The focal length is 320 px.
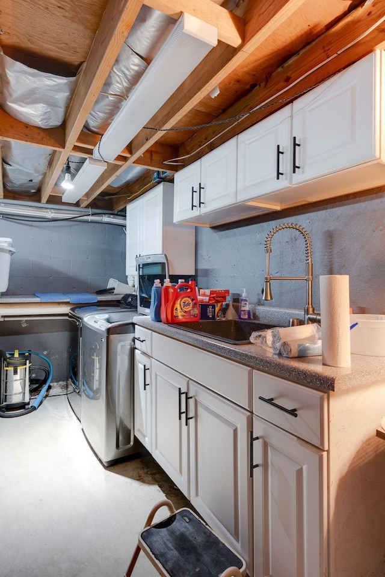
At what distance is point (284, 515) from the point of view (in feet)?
3.33

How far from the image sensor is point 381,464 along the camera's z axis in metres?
1.06

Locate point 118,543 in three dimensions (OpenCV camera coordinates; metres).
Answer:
(-0.35, 1.20, 1.50)

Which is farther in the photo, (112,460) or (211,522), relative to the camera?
(112,460)

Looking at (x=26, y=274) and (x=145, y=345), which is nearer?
(x=145, y=345)

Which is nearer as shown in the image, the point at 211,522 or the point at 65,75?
the point at 211,522

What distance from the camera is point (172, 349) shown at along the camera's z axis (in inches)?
66.7

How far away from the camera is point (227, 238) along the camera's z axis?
2.44m

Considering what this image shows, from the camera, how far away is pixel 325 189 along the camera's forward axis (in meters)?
1.51

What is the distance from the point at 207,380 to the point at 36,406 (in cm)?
234

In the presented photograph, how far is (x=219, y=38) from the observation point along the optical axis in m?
1.26

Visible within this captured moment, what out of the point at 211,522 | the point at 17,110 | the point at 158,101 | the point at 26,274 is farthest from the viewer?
the point at 26,274

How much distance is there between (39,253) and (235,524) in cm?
343

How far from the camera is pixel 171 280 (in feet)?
9.53

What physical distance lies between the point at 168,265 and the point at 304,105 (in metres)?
1.41

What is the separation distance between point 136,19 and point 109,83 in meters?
0.42

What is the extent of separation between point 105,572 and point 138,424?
2.76ft

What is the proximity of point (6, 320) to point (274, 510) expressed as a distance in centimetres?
330

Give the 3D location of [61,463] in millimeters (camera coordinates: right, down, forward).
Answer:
(-886, 1188, 2162)

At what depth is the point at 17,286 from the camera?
3625mm

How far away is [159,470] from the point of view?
209 centimetres

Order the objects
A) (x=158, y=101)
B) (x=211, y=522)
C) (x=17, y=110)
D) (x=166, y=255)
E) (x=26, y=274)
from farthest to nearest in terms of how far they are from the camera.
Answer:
(x=26, y=274), (x=166, y=255), (x=17, y=110), (x=158, y=101), (x=211, y=522)

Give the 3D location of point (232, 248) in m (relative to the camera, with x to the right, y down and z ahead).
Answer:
(0.30, -0.30, 2.38)
